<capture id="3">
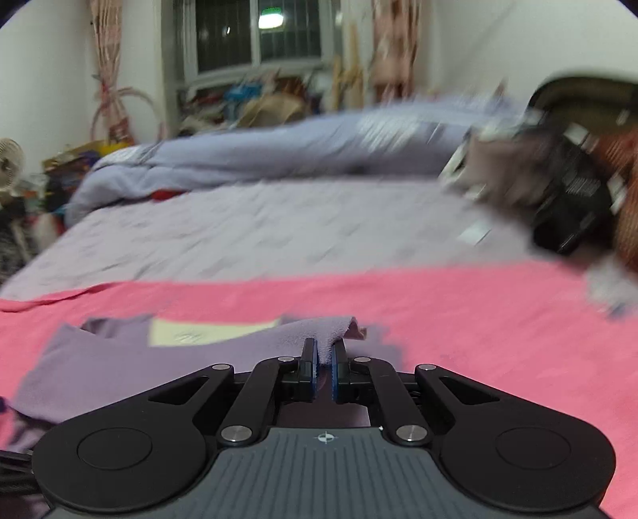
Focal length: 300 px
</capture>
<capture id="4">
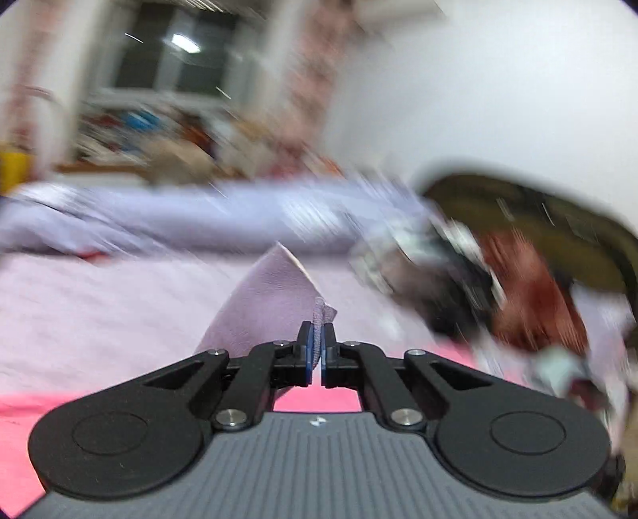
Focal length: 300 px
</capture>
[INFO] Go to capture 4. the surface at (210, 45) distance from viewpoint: 220 cm.
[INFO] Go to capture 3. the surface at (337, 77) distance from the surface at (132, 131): 163 cm.
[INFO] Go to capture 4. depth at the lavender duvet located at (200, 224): 80 cm.
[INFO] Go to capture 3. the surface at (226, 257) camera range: 45 cm.
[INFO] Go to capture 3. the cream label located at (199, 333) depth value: 29 cm.
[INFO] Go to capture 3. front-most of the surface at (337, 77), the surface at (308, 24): The surface at (337, 77).
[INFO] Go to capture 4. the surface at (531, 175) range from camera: 114 cm.
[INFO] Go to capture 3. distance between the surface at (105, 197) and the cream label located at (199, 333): 78 cm.
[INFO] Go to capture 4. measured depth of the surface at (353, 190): 120 cm.
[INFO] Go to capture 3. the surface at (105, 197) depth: 73 cm.
